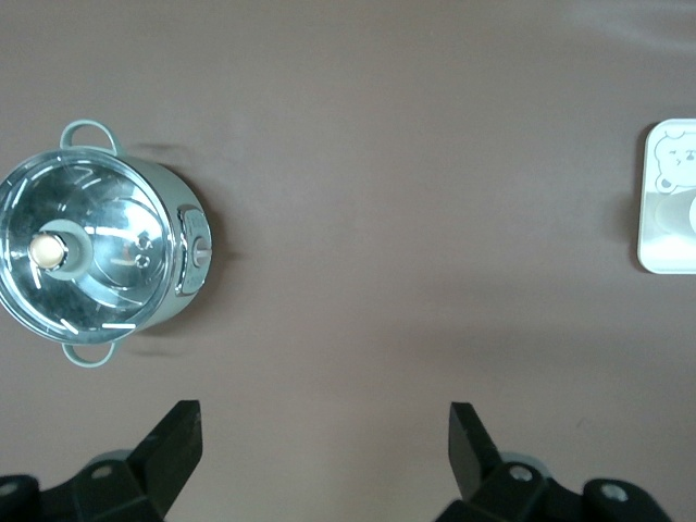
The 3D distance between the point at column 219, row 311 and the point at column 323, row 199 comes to 23.6 centimetres.
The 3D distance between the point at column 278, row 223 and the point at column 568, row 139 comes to 44.3 centimetres.
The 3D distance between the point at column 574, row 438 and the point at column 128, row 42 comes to 90.5 centimetres.
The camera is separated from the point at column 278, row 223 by 63.5 centimetres.
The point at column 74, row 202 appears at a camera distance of 54.9 centimetres.
